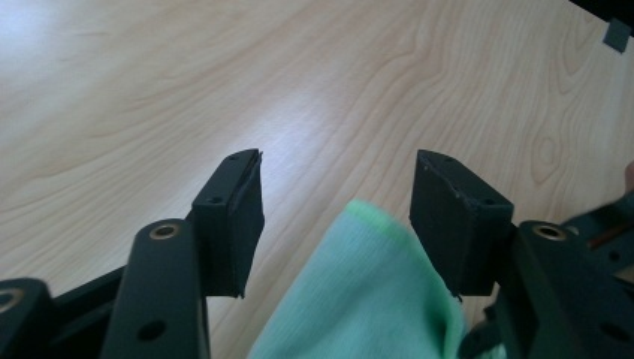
Q: Depth ordering question: the spot at (556, 87) in front of the spot at (20, 105) relative to the camera? Format: JSON
A: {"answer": false}
Q: Depth ordering question: the spot at (295, 231) in front of the spot at (438, 39) relative to the camera? Format: JSON
A: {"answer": true}
Q: Let me know the depth of the spot at (343, 229). (in cm) Format: JSON
A: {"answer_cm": 17.4}
Q: Estimate the camera's range to the spot at (355, 229). (in cm) Format: JSON
A: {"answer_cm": 17.5}
Q: How far apart, point to point, are the spot at (438, 39) and the spot at (355, 229)? (in cm) Format: JSON
A: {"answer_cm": 17.9}
Q: The spot at (144, 154) is how far from the camera? (in cm) Format: JSON
A: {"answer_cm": 17.2}
